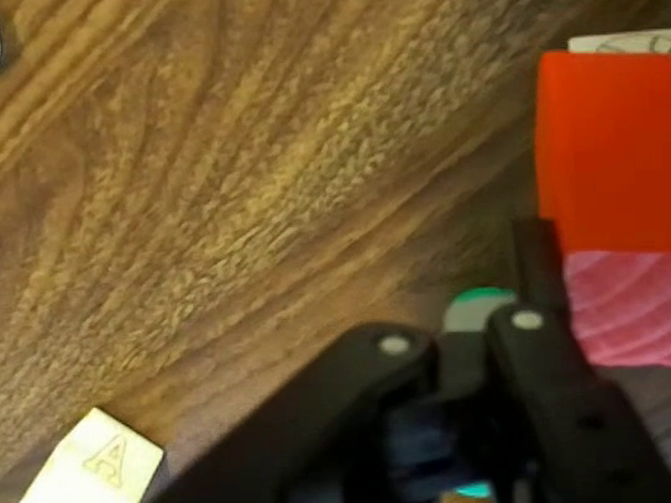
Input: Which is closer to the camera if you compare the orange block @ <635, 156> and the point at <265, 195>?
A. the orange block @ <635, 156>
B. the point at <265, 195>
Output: A. the orange block @ <635, 156>
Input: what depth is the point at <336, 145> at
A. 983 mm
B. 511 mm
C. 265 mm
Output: C. 265 mm
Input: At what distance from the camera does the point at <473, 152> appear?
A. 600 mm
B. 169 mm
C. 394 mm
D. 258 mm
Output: D. 258 mm
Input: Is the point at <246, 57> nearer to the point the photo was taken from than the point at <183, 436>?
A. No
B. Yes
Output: B. Yes
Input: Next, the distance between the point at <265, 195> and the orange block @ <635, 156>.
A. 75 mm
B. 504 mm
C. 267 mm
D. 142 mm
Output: D. 142 mm
